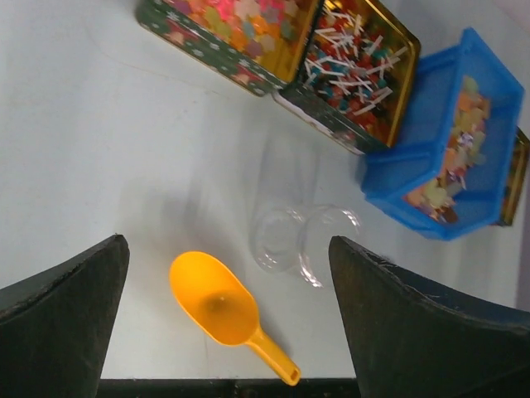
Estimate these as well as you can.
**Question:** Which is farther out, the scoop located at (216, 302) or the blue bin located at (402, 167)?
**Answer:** blue bin

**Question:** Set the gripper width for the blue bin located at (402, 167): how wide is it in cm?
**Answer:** 16.2

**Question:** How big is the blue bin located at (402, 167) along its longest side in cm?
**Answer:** 25.3

